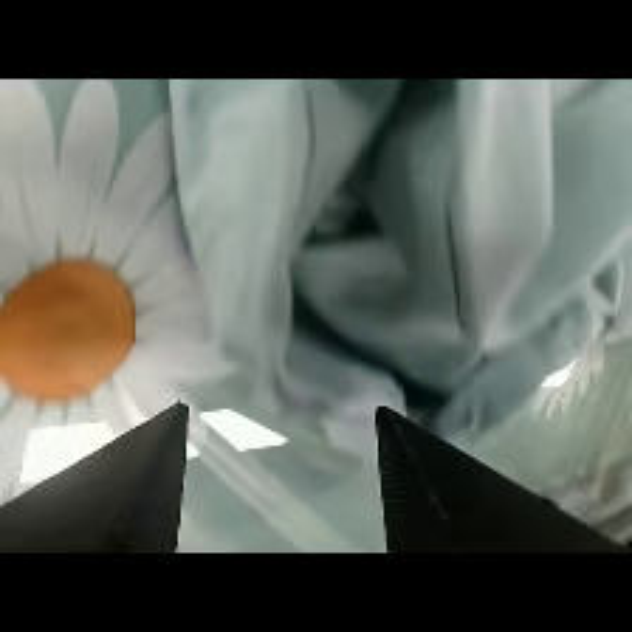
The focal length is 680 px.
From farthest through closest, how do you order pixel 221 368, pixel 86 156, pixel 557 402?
pixel 557 402, pixel 221 368, pixel 86 156

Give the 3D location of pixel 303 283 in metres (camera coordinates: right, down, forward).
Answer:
(0.003, -0.014, 0.223)

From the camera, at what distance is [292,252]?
214mm

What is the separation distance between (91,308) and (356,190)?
9.7cm

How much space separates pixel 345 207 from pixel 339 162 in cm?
1.7

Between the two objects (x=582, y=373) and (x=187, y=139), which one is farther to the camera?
(x=582, y=373)

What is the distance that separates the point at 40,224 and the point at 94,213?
0.014 metres

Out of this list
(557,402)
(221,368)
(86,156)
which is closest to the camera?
(86,156)

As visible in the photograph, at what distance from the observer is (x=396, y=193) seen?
0.230 m

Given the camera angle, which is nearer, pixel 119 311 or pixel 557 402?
pixel 119 311

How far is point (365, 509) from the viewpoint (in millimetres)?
301

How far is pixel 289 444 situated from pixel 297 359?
0.035 m

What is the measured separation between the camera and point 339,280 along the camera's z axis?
0.233 metres

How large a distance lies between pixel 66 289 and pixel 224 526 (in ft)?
0.372

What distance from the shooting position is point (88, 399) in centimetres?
18.4

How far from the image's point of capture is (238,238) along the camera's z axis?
0.200 m

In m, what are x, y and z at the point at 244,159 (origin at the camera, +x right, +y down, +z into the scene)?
(-0.014, -0.047, 0.191)

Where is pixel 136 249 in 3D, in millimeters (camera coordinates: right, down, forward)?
(-42, -21, 180)

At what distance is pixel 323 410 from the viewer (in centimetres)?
25.5

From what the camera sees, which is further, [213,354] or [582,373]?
[582,373]

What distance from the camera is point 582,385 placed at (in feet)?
1.376

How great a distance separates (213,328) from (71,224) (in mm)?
56

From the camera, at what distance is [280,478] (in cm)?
25.4
